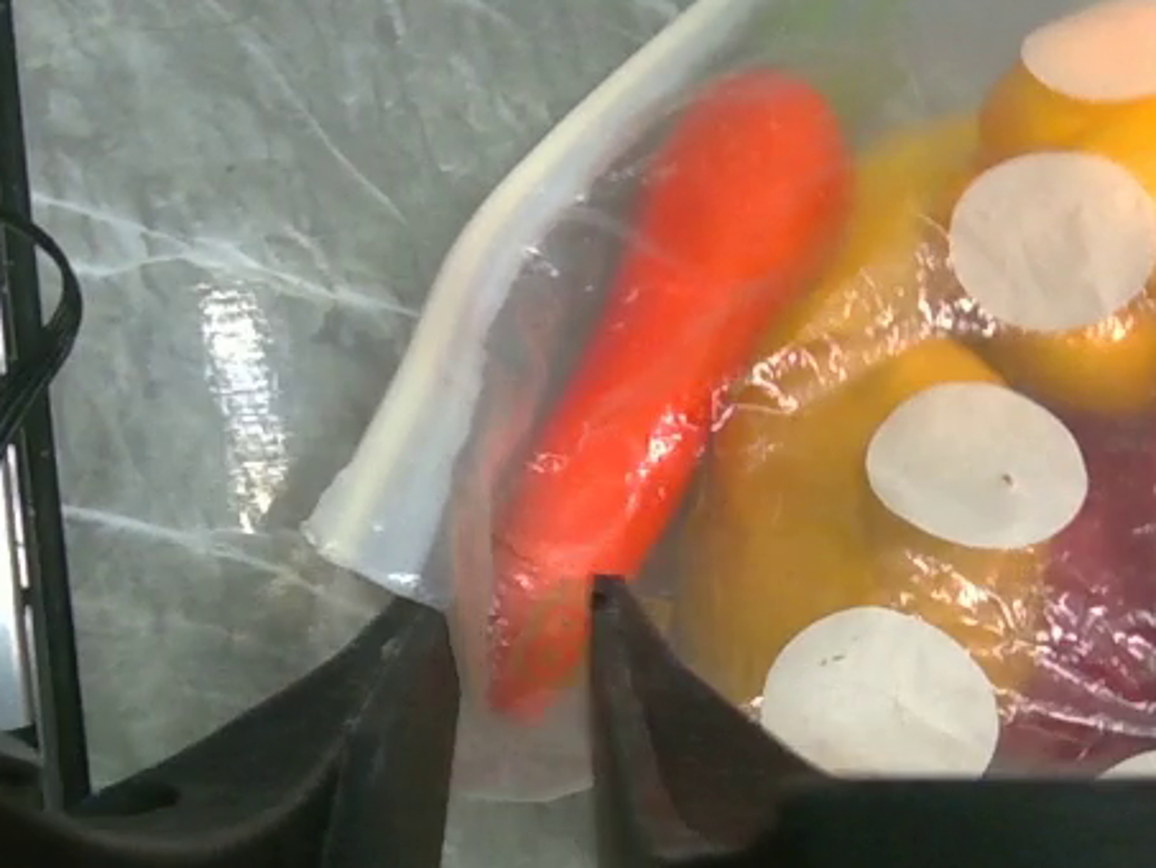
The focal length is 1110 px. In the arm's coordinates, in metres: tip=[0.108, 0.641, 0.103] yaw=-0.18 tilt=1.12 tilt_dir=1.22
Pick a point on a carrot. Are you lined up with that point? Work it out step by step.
Carrot: at (748, 169)
Spot straight below the gripper: (489, 606)
Gap right in the image ≈ 0.048 m
Gap up in the image ≈ 0.079 m
Image right, in the arm's axes = (cos(yaw), sin(yaw)) = (cos(-0.18), sin(-0.18)) = (0.984, -0.179)
Image up, in the arm's axes = (-sin(yaw), cos(yaw)) = (0.179, 0.984)
Move = gap right × image right + gap up × image up = 0.048 × (0.984, -0.179) + 0.079 × (0.179, 0.984) = (0.061, 0.069) m
Target = tip + move = (0.108, 0.641) + (0.061, 0.069) = (0.169, 0.710) m
Distance to move = √(0.061² + 0.069²) = 0.092 m
Lined up (within 0.02 m)? 0.092 ≥ 0.02, so no
